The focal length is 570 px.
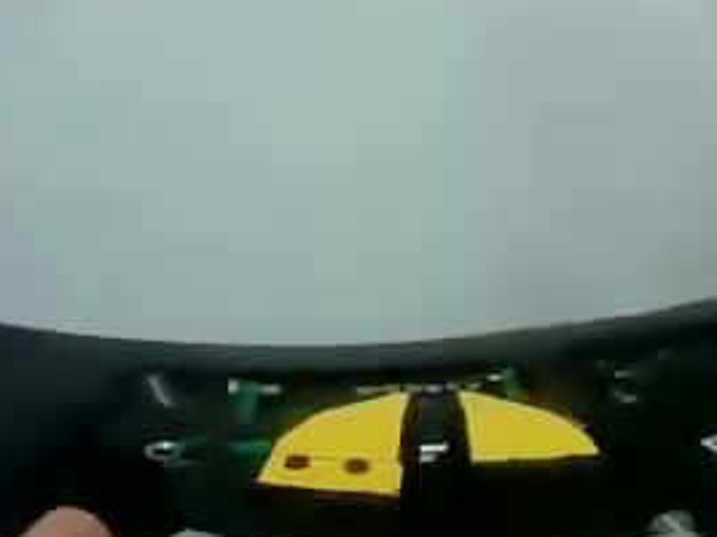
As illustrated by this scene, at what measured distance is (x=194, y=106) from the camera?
23.72 inches

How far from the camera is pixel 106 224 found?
61.3cm

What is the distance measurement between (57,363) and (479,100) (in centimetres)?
51.3

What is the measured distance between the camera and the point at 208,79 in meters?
0.600

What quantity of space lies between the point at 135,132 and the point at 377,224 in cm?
29.5

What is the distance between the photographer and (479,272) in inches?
24.82

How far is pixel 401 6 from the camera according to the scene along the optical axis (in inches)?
23.50

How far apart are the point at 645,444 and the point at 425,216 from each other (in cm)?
42.4

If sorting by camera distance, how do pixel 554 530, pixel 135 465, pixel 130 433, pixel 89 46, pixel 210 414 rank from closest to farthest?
pixel 554 530, pixel 135 465, pixel 130 433, pixel 210 414, pixel 89 46

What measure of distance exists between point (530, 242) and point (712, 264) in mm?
265

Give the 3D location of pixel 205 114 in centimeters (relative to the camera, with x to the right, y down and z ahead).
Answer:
(-17.5, -16.4, 60.4)

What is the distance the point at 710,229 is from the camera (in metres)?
0.635

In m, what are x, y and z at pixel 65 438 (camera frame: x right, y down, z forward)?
(-0.146, 0.091, 0.248)

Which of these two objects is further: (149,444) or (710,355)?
(710,355)

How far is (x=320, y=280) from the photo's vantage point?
626mm

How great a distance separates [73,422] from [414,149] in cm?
46.2

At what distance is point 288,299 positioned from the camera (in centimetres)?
62.7

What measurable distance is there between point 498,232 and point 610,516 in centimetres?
57.8

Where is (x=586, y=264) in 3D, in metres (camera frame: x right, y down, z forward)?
(0.267, 0.002, 0.633)

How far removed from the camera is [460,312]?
2.079ft

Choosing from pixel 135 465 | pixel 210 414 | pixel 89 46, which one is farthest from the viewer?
pixel 89 46

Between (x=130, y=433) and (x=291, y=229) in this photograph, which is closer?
(x=130, y=433)
